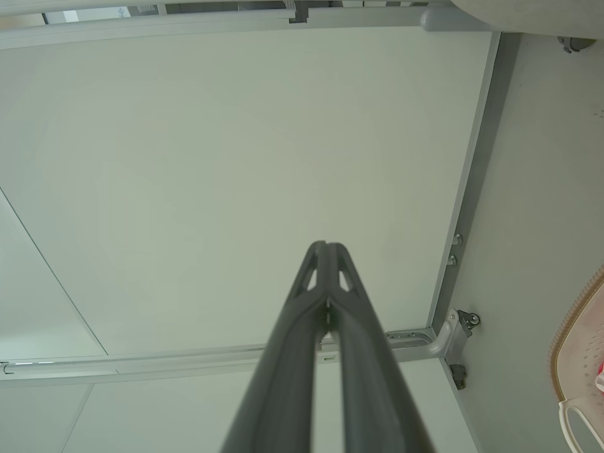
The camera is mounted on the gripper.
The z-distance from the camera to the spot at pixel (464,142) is 744 mm.
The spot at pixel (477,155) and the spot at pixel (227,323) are 930 mm apart.
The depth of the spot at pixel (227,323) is 1059 mm.
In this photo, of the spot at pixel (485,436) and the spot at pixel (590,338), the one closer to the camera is the spot at pixel (590,338).
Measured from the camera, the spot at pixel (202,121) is 707 mm away.
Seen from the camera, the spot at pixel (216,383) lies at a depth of 1016 mm.
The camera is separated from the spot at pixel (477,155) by 807 mm.
